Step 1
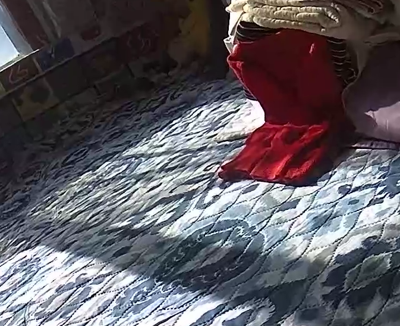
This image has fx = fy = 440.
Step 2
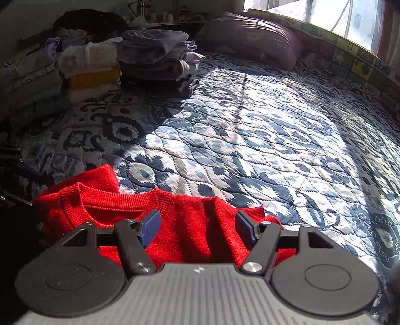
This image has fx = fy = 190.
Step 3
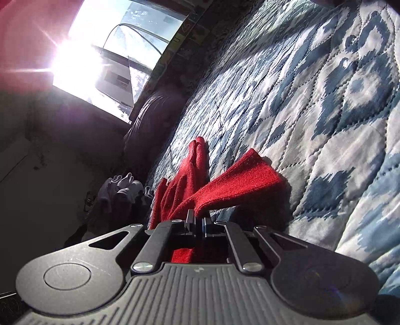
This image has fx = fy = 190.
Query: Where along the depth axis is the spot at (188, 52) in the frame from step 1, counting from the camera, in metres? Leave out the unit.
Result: 1.83
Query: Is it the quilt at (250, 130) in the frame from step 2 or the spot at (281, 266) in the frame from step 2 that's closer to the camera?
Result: spot at (281, 266) in the frame from step 2
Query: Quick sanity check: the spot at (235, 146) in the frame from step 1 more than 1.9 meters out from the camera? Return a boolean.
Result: False
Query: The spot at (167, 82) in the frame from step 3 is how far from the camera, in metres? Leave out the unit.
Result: 1.64
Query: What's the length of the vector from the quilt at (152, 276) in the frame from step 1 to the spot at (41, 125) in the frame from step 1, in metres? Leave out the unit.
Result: 1.43
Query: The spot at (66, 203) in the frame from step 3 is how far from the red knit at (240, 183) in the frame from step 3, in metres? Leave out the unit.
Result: 2.27
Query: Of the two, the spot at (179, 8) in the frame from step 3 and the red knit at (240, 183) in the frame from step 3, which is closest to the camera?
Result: red knit at (240, 183) in the frame from step 3
